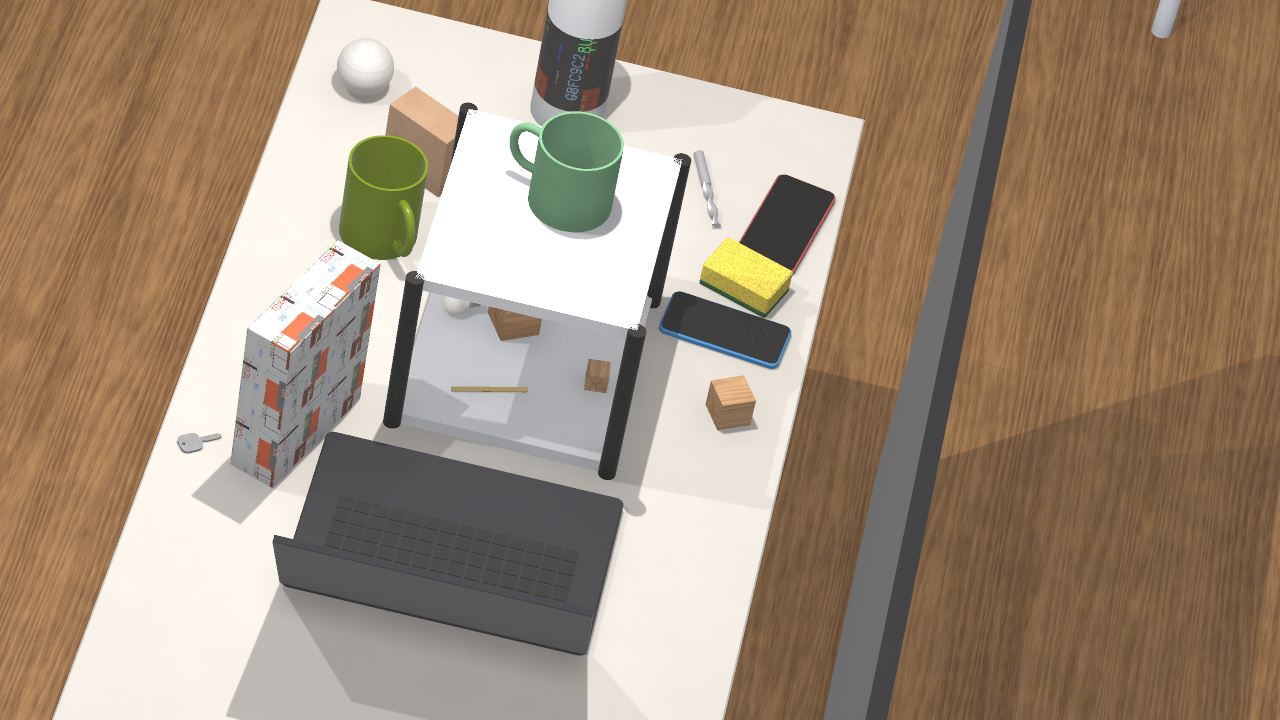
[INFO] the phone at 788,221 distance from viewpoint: 534 cm.
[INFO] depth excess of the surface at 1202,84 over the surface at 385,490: 161 cm.
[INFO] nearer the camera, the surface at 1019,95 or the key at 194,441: The key at 194,441.
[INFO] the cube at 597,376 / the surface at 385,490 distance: 29 cm.
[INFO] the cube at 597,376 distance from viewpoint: 508 cm.
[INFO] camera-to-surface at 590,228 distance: 497 cm.
